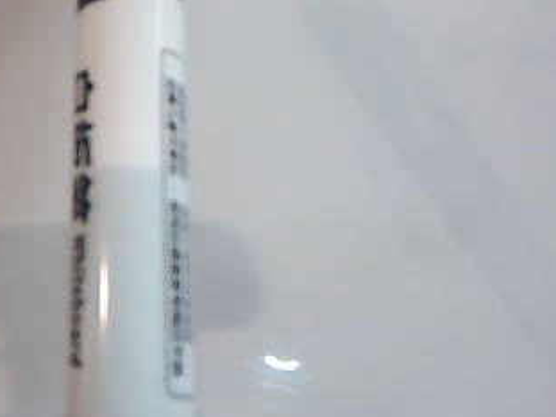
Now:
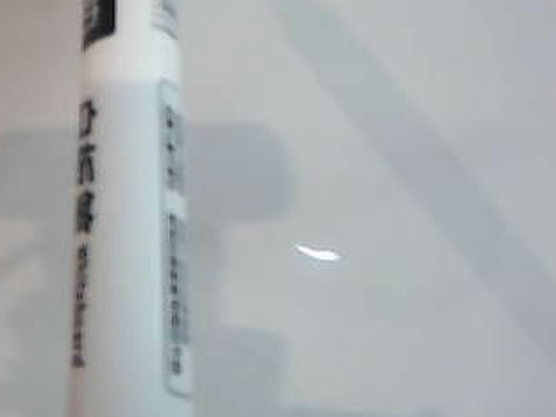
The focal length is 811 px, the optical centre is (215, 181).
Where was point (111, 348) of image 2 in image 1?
moved
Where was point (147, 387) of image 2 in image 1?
moved
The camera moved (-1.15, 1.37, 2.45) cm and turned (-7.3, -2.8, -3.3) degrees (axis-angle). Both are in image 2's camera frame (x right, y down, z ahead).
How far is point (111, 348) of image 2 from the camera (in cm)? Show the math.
Match in image 1: it moved, so can't triangulate
Depth by eye ~ 9.8 cm
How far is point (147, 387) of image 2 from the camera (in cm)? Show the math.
Match in image 1: it moved, so can't triangulate
Depth by eye ~ 9.7 cm
